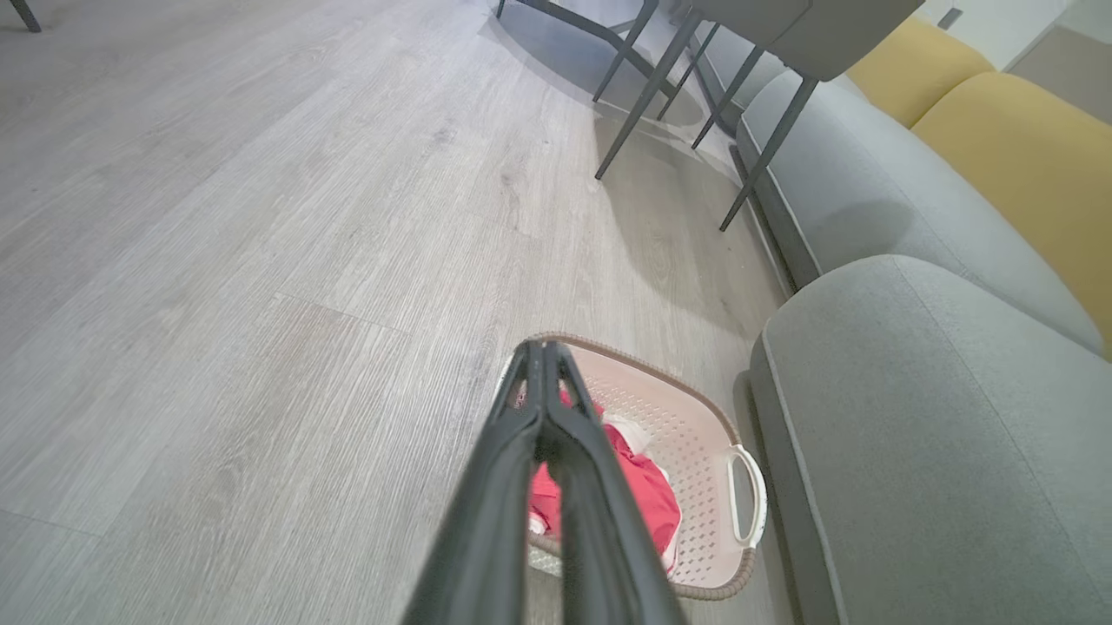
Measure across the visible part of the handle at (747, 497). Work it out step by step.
Physical size ≈ 9.8 cm
Edge pixels: (744, 450), (752, 548)
Size in the image = √((752 − 744)² + (548 − 450)²) = 98 px
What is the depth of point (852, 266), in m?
0.631
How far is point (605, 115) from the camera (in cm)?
133.4
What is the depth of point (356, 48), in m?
1.021
